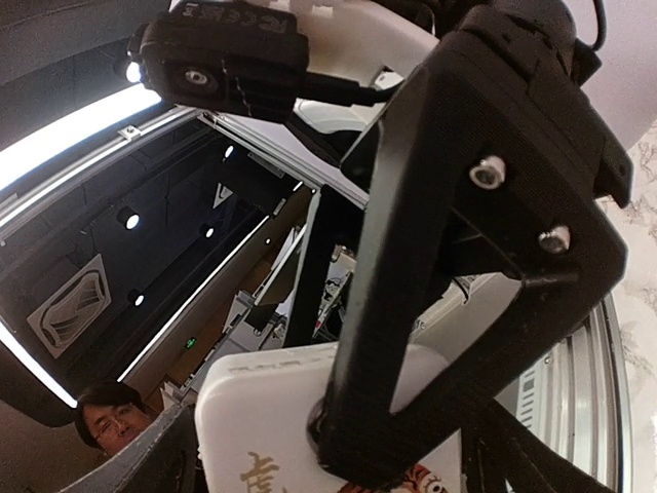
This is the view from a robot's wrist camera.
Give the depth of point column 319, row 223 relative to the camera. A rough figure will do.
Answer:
127mm.
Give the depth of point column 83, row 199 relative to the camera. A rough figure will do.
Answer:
2551mm.
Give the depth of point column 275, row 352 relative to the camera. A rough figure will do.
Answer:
74mm.
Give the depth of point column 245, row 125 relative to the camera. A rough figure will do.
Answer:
758mm.
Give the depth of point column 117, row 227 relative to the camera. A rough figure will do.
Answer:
3086mm.
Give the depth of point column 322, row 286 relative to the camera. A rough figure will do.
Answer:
123mm.
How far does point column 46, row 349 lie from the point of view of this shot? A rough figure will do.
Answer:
2606mm.
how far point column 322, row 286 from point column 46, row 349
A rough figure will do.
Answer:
3754mm.
